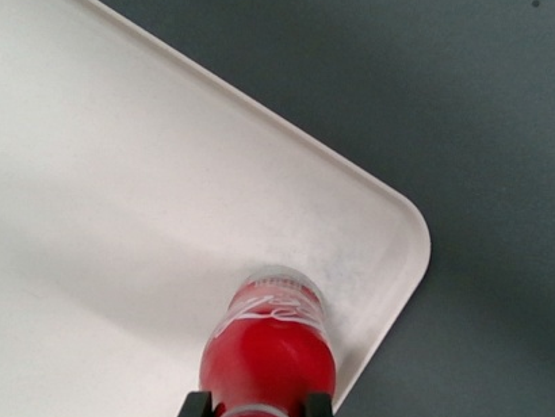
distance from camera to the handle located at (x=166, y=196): can't see any handle
distance camera to the tray located at (x=48, y=188): 12.0 inches
